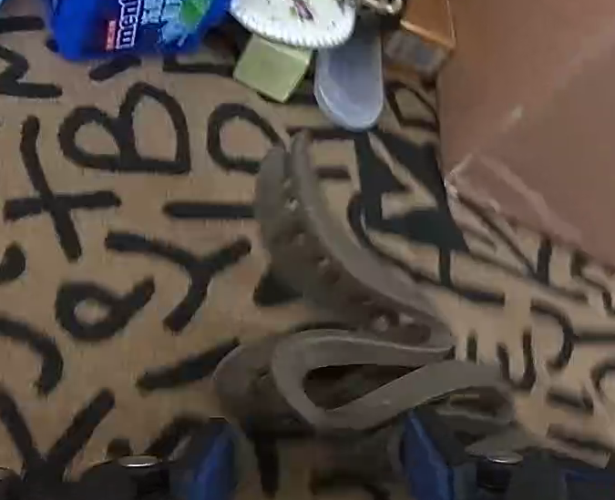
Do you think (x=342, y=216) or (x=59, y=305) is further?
(x=342, y=216)

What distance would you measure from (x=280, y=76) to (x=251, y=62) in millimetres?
12

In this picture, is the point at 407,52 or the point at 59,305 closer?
the point at 59,305

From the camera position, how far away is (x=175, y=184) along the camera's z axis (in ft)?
0.68

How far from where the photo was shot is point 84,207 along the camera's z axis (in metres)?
0.18

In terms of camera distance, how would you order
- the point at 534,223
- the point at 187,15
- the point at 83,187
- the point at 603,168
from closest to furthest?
the point at 83,187, the point at 187,15, the point at 603,168, the point at 534,223

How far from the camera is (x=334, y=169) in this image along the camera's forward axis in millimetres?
242

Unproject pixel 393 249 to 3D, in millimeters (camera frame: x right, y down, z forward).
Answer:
(30, 0, 235)

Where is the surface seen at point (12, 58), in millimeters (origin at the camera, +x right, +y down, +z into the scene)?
(-94, -62, 198)

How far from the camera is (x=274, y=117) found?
0.794ft

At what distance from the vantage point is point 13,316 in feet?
0.52

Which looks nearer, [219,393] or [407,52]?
[219,393]

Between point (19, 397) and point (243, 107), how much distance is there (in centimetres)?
13.1

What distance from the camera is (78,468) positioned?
0.481ft

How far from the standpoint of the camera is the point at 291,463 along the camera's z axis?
174mm

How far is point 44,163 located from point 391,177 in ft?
0.42

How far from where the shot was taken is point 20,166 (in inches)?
7.12

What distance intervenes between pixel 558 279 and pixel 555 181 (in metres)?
0.04

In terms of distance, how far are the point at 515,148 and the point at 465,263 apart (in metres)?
0.05

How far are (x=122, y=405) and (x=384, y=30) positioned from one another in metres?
0.19

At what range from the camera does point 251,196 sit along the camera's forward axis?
21.7 cm

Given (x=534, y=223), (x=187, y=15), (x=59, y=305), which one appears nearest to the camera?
(x=59, y=305)

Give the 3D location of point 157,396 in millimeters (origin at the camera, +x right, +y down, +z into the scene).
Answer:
(-38, 37, 168)
